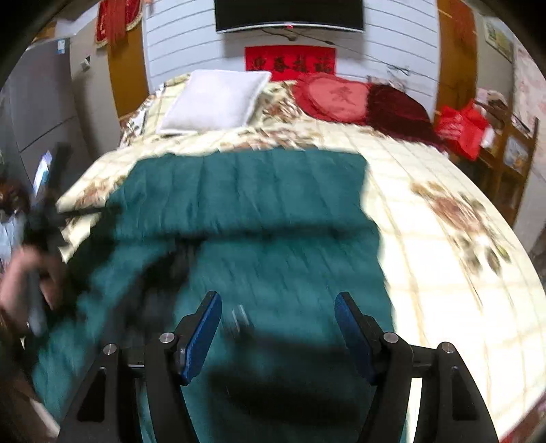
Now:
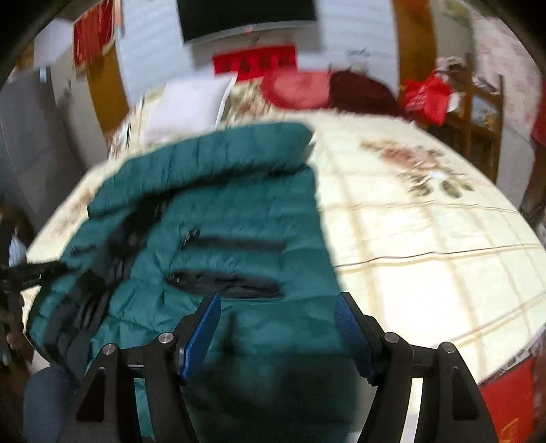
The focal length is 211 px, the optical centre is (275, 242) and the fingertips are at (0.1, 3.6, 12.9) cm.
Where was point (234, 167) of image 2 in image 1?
[289, 223]
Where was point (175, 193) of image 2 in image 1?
[205, 236]
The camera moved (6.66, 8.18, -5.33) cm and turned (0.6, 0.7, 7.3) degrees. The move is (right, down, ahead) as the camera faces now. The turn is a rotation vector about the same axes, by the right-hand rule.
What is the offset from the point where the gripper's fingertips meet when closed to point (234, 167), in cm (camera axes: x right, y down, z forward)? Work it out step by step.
Same point in image 1: (289, 223)
Lens distortion: small
Without the rotation = (289, 223) rotated by (-0.6, -0.7, -7.3) degrees = (284, 224)
Parallax in y = 224 − 167 = 57 px
Pixels from centre = 224 − 242 = -18 px
Depth = (focal length × move down − pixels from centre × move ahead) / parallax = (211 × 8.18 − (-18) × (-5.33)) / 57 = (1725.98 − 95.94) / 57 = 1630.04 / 57 = 28.6 cm
Right of the camera ≈ -5.9 cm
Down from the camera ≈ -10.7 cm
Offset = (right, down, depth) − fingertips = (-5.9, -10.7, 28.6) − (0.1, 3.6, 12.9) = (-6.0, -14.3, 15.7) cm
Between the fingers? no
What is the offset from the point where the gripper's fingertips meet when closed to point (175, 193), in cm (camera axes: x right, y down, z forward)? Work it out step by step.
Same point in image 1: (205, 236)
Lens distortion: too large to triangulate
Estimated depth ≈ 29.2 cm
Right of the camera ≈ -15.2 cm
Down from the camera ≈ -7.5 cm
Offset = (right, down, depth) − fingertips = (-15.2, -7.5, 29.2) − (0.1, 3.6, 12.9) = (-15.3, -11.1, 16.3) cm
Between the fingers? no
